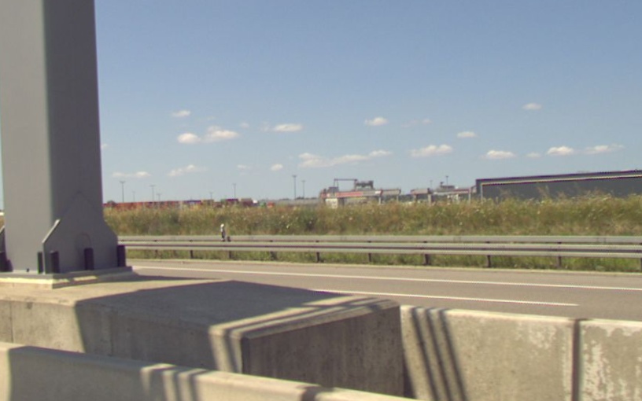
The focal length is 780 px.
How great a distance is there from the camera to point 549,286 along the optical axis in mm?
17418

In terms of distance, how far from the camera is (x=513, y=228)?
25.5 metres

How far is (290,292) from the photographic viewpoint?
5.01 meters

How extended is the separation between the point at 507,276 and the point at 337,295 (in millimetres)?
16516

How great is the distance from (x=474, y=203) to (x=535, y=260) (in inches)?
187

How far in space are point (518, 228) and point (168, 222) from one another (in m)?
16.3

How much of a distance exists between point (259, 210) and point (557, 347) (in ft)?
91.1

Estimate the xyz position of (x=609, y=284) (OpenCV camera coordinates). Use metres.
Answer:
(6.21, 1.79, 17.96)

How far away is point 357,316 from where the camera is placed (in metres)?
4.45

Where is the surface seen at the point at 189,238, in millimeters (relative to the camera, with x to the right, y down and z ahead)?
(-5774, 1619, 33720)

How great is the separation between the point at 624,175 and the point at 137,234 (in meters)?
40.8

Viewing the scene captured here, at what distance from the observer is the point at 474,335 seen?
5082mm

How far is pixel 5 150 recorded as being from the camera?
18.5 feet

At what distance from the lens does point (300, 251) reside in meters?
26.6

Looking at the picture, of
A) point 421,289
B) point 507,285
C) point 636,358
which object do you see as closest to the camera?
point 636,358

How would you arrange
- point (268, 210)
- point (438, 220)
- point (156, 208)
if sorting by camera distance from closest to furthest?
point (438, 220), point (268, 210), point (156, 208)

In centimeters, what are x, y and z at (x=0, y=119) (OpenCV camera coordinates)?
(-239, -59, 563)

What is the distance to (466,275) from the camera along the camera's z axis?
21425 millimetres

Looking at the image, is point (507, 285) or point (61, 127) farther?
point (507, 285)

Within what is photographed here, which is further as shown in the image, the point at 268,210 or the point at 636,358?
the point at 268,210

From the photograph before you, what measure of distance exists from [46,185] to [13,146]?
473 mm

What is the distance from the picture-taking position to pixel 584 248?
21.3 m

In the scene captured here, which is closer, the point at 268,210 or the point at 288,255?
the point at 288,255
